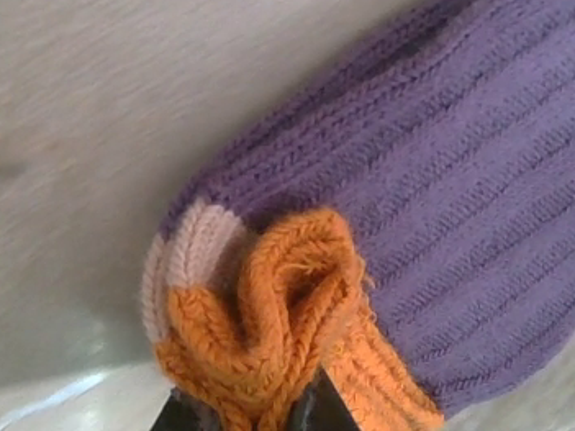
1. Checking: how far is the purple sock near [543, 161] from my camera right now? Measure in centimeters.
11 cm.
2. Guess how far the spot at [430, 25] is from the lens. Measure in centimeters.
9 cm.
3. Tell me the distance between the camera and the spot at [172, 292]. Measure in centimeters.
8 cm.
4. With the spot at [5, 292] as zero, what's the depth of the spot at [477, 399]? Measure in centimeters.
5 cm.
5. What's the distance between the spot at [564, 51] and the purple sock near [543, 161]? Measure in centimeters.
2 cm.
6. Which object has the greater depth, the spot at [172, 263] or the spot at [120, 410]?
The spot at [120, 410].
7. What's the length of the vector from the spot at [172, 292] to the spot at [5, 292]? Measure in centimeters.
2 cm.
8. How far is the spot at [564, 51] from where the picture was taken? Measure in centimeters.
10 cm.
